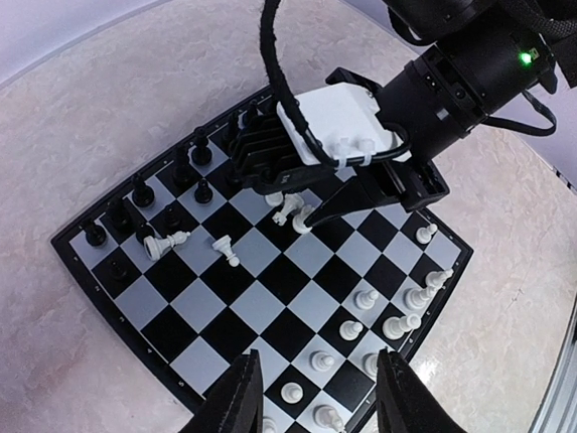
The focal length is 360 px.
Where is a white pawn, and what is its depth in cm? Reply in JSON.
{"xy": [223, 246], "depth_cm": 26.6}
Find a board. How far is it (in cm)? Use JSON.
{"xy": [186, 311], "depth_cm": 24.5}
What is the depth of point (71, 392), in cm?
19.9
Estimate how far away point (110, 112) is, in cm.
33.0
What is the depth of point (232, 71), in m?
0.40
